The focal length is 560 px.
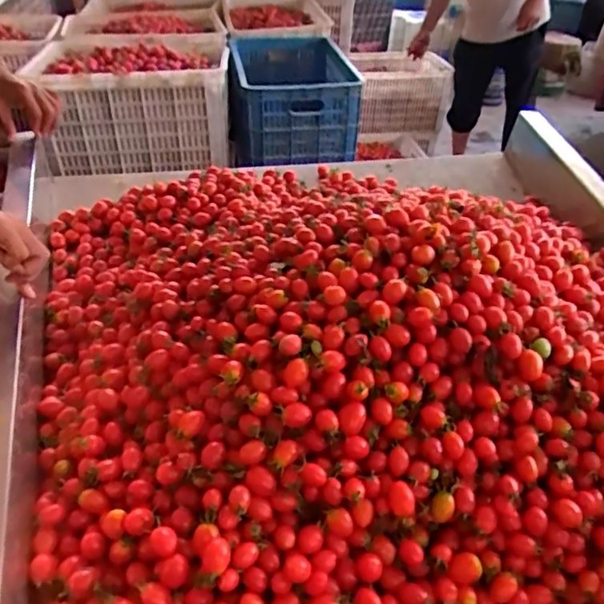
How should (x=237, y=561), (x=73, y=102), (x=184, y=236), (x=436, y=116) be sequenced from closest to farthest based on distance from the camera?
(x=237, y=561) → (x=184, y=236) → (x=73, y=102) → (x=436, y=116)

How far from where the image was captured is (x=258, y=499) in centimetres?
55.5

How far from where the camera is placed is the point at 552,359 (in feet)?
2.135

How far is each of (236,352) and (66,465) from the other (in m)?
0.226

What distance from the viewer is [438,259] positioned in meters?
0.675

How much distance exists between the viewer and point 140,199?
104.0 centimetres

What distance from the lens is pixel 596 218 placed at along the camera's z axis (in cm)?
104.2

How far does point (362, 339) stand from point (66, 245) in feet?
2.093

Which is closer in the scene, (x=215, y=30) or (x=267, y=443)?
(x=267, y=443)

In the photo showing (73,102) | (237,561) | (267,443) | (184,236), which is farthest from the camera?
(73,102)

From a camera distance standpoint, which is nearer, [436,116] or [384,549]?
[384,549]

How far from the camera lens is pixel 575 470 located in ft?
1.977

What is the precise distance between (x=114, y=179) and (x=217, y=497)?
75.6 centimetres

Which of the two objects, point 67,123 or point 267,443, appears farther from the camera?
point 67,123

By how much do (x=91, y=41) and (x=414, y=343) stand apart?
147.1cm

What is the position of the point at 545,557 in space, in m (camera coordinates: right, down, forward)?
(0.248, 0.260, 0.571)

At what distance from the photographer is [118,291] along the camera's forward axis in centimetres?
87.0

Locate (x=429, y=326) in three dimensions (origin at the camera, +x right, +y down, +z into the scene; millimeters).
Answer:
(144, 28, 633)

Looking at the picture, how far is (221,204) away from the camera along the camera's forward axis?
1007 mm

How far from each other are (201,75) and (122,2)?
0.829m

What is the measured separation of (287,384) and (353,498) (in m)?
0.132

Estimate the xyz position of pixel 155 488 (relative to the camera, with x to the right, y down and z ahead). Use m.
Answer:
(-0.152, 0.193, 0.581)

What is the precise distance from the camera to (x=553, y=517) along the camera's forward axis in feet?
1.887
